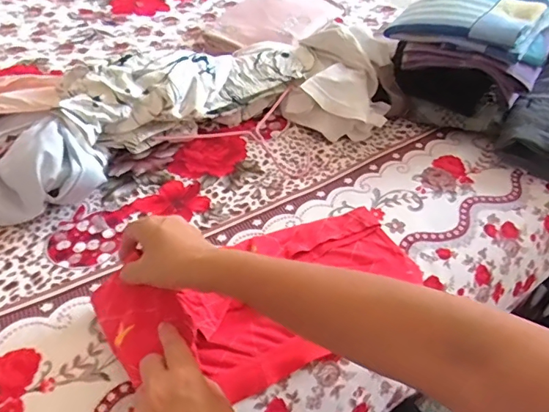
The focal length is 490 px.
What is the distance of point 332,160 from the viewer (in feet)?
2.263

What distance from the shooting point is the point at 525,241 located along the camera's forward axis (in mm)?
594

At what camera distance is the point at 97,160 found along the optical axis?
1.906ft

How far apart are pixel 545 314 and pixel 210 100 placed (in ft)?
2.543

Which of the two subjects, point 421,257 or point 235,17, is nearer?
point 421,257

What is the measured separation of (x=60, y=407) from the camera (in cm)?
42.6

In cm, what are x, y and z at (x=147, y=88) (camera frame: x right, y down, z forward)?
(-15.7, -14.6, 62.2)

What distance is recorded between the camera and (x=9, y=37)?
2.928ft

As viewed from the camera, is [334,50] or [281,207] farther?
[334,50]

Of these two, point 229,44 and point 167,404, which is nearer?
point 167,404

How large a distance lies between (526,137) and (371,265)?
30.0cm

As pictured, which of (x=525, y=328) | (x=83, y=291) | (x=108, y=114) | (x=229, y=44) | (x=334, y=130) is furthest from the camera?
(x=229, y=44)

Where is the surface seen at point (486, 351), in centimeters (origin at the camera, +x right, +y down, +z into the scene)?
(13.4, 9.2, 29.8)

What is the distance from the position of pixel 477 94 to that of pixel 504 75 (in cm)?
4.4

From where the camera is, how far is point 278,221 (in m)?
0.598

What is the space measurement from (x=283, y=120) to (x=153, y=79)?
21.6 centimetres

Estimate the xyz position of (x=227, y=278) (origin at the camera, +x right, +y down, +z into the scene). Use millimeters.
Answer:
(-37, 58, 390)

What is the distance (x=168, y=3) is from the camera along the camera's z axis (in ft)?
3.362

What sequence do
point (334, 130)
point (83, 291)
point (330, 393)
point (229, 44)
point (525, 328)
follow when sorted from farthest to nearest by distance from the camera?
point (229, 44)
point (334, 130)
point (83, 291)
point (330, 393)
point (525, 328)

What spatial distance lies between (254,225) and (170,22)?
1.820ft

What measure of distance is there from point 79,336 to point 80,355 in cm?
2.2

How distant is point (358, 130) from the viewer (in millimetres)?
708

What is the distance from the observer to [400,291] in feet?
1.124
